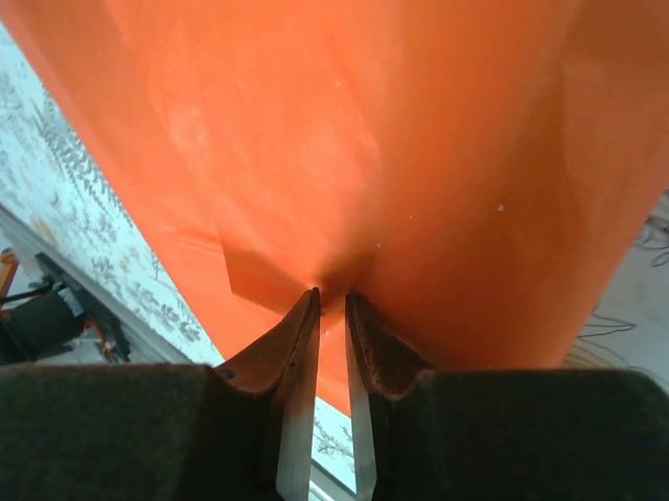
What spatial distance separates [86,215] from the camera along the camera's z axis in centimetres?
31.9

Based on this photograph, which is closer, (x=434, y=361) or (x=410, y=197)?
(x=410, y=197)

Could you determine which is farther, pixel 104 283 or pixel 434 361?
pixel 104 283

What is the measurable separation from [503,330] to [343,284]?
0.06 m

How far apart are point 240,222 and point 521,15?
0.12 meters

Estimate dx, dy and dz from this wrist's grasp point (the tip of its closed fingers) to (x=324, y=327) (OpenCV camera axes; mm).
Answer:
(-3, 12, 13)

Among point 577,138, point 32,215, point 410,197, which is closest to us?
point 577,138

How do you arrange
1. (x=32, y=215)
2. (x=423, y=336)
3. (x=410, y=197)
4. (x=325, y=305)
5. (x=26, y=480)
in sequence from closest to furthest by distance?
(x=26, y=480), (x=410, y=197), (x=423, y=336), (x=325, y=305), (x=32, y=215)

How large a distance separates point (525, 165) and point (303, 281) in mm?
93

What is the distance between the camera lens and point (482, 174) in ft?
0.31

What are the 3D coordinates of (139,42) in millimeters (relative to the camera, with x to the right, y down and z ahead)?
(-76, -79, 156)

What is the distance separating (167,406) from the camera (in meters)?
0.03

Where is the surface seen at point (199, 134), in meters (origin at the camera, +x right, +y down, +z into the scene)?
(-0.053, -0.045, 0.159)

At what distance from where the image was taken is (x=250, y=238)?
167 mm

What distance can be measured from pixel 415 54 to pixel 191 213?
0.13 metres

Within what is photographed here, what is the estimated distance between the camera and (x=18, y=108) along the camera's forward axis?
0.990 feet

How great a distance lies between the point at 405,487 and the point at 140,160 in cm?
19.8

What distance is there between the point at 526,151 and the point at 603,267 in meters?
0.03

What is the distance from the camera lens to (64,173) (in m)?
0.30

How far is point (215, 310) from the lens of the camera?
0.737 feet

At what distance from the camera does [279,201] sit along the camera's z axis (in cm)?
14.5

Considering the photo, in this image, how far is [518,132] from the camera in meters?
0.09

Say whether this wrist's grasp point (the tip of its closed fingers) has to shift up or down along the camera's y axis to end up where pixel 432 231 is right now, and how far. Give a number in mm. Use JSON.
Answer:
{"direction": "up", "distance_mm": 24}

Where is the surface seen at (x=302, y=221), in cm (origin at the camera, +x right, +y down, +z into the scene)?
(-1.2, -0.9, 14.1)

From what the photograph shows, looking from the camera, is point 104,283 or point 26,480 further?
point 104,283

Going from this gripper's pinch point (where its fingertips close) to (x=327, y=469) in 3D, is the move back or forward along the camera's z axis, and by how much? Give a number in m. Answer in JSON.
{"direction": "forward", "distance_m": 0.094}

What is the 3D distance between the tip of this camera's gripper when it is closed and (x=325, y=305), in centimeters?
0.8
